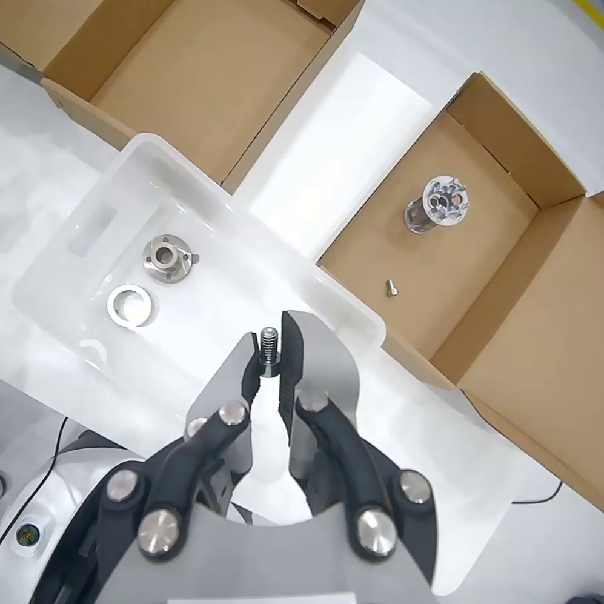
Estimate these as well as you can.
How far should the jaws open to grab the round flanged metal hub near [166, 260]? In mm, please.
Roughly 59mm.
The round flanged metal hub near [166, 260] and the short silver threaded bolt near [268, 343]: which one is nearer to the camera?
That's the short silver threaded bolt.
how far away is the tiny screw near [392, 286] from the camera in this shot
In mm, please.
377mm, roughly.
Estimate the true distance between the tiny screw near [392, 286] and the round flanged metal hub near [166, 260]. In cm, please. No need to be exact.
I get 28cm.
